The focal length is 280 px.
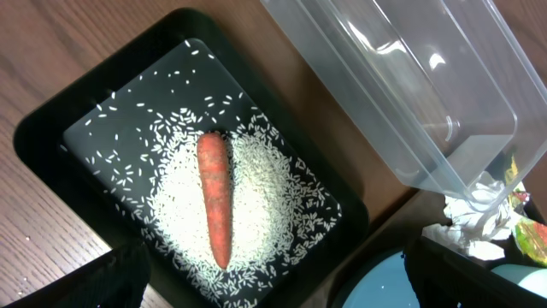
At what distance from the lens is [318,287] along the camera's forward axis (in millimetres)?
265

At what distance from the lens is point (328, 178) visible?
297 mm

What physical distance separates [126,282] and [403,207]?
313 millimetres

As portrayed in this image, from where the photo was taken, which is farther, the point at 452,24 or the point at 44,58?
the point at 452,24

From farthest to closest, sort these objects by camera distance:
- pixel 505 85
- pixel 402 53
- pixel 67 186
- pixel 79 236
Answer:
1. pixel 402 53
2. pixel 505 85
3. pixel 79 236
4. pixel 67 186

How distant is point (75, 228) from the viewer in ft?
0.825

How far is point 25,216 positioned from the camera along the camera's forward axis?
0.796 ft

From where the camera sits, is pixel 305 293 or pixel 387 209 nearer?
pixel 305 293

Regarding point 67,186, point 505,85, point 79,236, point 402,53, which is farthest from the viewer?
point 402,53

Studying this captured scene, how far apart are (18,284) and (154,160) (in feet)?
0.512

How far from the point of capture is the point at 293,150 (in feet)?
0.970

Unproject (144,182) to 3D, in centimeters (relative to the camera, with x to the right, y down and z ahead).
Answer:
(-12.4, 2.7, 26.2)

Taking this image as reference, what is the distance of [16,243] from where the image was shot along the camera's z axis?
241 millimetres

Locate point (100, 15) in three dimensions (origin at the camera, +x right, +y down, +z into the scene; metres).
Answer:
(-0.162, -0.128, 0.254)

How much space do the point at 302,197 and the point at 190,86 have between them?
161 millimetres

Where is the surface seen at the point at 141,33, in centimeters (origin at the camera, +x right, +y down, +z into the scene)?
(-11.6, -10.4, 23.7)

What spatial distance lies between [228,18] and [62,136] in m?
0.193

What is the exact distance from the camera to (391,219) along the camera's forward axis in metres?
0.323

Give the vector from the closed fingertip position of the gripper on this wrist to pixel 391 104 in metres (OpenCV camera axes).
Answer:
(0.095, -0.074, 0.127)

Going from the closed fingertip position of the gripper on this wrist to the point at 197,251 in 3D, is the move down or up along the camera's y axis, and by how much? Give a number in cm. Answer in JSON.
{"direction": "down", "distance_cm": 6.2}

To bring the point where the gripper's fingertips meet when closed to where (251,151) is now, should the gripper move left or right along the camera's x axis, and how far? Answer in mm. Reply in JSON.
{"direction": "left", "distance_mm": 23}

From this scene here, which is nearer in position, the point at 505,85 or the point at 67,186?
the point at 67,186

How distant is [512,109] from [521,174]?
80mm

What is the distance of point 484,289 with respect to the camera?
2.38 inches

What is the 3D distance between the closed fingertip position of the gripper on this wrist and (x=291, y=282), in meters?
0.220

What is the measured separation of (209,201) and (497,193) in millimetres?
256

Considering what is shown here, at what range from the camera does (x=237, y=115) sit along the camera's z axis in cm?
28.2
